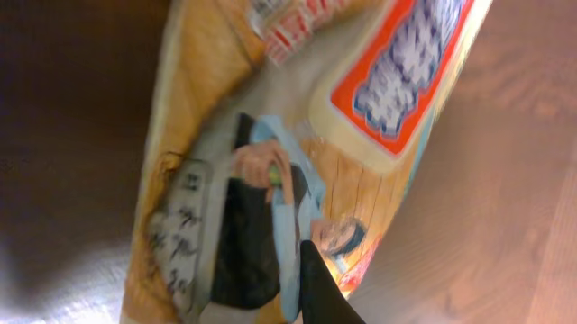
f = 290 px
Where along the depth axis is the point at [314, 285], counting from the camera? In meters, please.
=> About 0.066 meters
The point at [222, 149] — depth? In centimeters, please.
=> About 8.5 centimeters
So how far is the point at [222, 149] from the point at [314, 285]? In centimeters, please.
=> About 4.4 centimeters
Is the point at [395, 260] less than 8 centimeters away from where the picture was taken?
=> No
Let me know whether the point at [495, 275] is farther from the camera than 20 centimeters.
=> Yes
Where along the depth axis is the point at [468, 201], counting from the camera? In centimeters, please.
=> About 26.2 centimeters
